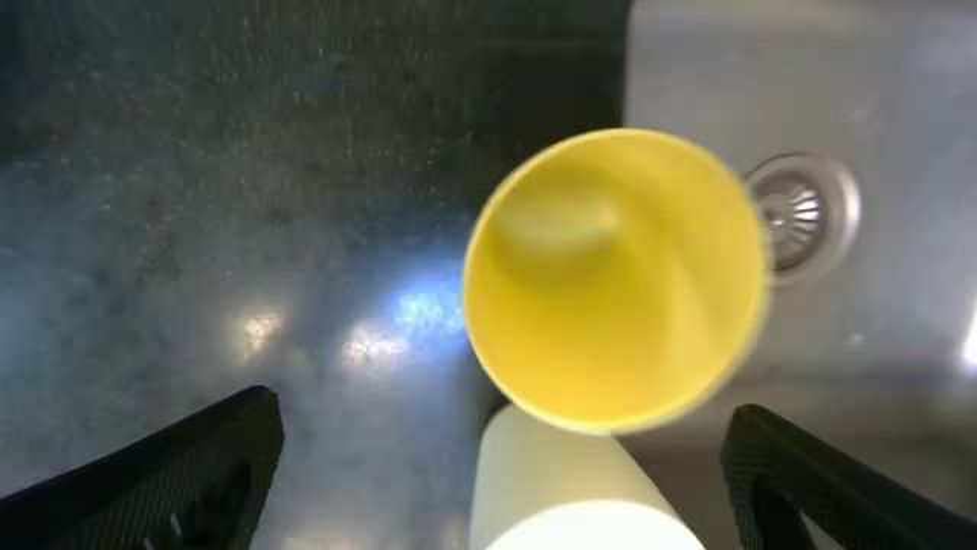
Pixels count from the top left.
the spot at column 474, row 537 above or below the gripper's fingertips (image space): Below.
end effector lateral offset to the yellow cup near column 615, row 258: 0.045 m to the right.
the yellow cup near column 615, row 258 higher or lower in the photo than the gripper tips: Higher.
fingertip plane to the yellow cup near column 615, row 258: 0.102 m.
